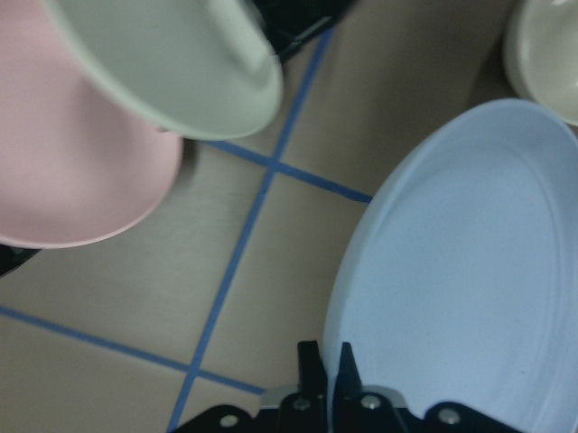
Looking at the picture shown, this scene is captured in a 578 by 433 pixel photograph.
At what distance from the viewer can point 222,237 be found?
1.334ft

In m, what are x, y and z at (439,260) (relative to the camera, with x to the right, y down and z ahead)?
(0.078, 0.024, 0.222)

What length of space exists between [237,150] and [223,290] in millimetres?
139

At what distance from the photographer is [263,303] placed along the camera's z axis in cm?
42.0

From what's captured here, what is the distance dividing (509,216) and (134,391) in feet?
1.283

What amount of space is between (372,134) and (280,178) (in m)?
0.096

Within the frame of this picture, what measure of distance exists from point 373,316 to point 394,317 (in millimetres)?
13

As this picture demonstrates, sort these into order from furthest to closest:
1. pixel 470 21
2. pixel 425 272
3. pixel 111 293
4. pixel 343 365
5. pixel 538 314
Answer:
pixel 111 293
pixel 470 21
pixel 538 314
pixel 425 272
pixel 343 365

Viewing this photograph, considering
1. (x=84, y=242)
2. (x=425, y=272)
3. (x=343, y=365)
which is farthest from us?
(x=84, y=242)

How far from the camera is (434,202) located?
0.216m

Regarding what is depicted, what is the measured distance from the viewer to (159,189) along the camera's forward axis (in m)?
0.347

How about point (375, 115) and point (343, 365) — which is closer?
point (343, 365)

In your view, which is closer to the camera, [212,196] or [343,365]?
[343,365]

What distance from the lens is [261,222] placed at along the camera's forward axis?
0.406 meters

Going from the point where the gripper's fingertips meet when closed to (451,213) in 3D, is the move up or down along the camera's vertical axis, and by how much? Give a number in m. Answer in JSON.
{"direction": "up", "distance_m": 0.060}

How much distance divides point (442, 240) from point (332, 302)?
8.4cm

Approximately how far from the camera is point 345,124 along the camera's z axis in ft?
1.287

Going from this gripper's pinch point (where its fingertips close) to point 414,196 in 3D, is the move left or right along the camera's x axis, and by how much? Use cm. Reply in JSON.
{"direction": "right", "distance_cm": 4.9}

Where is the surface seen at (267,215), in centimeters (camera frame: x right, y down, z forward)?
(-2.4, -0.1, 40.5)

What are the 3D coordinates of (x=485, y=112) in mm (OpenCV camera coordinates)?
(90, -49, 196)

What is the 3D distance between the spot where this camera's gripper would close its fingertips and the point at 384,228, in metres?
0.075

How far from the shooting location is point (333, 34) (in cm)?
37.7

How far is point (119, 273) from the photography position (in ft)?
1.340

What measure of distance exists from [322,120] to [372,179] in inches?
2.90

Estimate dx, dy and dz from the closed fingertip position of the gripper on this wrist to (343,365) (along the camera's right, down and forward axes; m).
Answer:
(0.005, -0.009, -0.023)

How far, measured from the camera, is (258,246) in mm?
410

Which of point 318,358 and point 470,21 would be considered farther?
point 470,21
